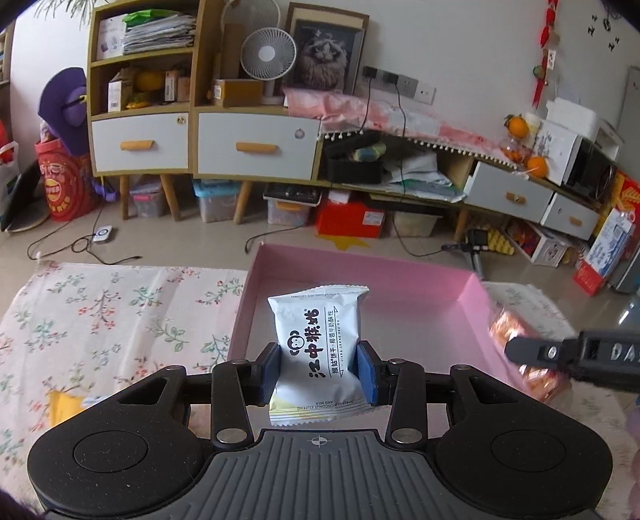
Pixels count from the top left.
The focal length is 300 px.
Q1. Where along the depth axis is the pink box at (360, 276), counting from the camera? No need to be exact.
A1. ~32 cm

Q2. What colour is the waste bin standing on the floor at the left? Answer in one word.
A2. Red

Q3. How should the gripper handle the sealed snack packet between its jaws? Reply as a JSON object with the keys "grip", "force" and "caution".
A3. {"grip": "hold it by both sides", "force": "gentle", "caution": "avoid crushing the contents or bursting the wrapper"}

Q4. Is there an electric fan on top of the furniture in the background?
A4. Yes, a fan stands on the furniture near the framed animal picture.

